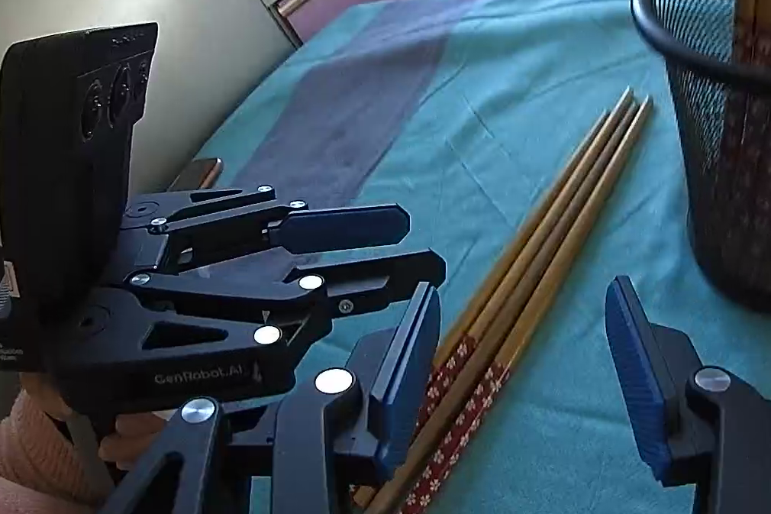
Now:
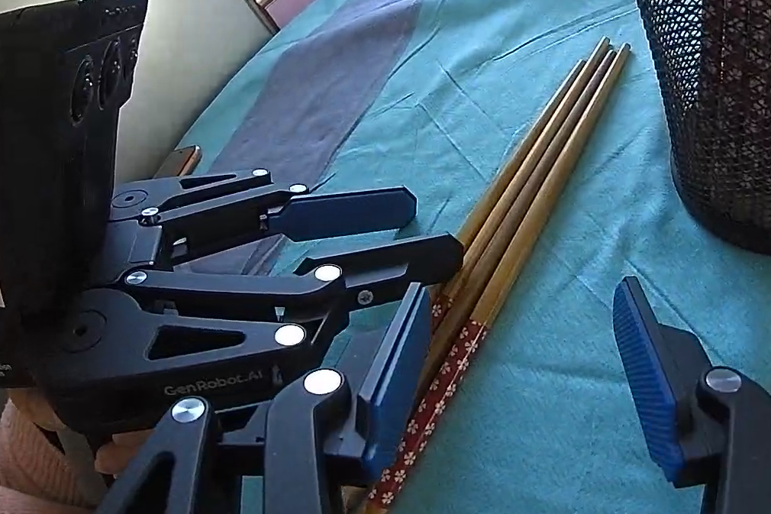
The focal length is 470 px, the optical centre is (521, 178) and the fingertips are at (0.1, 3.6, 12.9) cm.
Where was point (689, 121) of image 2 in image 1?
[707, 187]
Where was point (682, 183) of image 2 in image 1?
[696, 242]
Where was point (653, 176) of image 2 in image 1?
[670, 234]
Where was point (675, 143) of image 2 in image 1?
[693, 204]
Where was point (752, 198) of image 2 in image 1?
[759, 265]
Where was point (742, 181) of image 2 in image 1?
[751, 249]
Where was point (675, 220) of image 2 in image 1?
[687, 277]
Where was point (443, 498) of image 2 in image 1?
out of view
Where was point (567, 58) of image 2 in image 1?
[592, 106]
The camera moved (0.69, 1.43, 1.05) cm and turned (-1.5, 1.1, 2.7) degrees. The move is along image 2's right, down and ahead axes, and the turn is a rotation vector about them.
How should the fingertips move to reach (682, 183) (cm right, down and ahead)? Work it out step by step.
Same point in image 1: (696, 242)
Lens distortion: too large to triangulate
Estimated depth ≈ 14.4 cm
Right of the camera ≈ 5.1 cm
Down from the camera ≈ 0.2 cm
From the fingertips = (right, down, depth) − fingertips = (5.1, 0.2, 14.4) − (0.1, 3.6, 12.9) = (5.0, -3.4, 1.5) cm
Between the fingers? no
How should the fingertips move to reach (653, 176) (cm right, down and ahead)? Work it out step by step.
Same point in image 1: (670, 234)
Lens distortion: small
Without the rotation = (670, 234) rotated by (1.5, -1.1, -2.7) degrees = (662, 214)
Shift in y = 214 − 176 = 38 px
Pixels from centre = 214 − 178 = 36 px
Depth = (focal length × move down − pixels from centre × move ahead) ÷ shift = (470 × 1.43 − 36 × 1.05) ÷ 38 = (672.1 − 37.8) ÷ 38 = 634.3 ÷ 38 = 16.7 cm
Right of the camera = (x − centre x) × depth ÷ focal length = (653 − 521) × 16.7 ÷ 470 = 4.7 cm
Down from the camera = (y − centre y) × depth ÷ focal length = (176 − 178) × 16.7 ÷ 470 = -0.1 cm
From the fingertips = (right, down, depth) − fingertips = (4.7, -0.1, 16.7) − (0.1, 3.6, 12.9) = (4.6, -3.7, 3.8) cm
Between the fingers? no
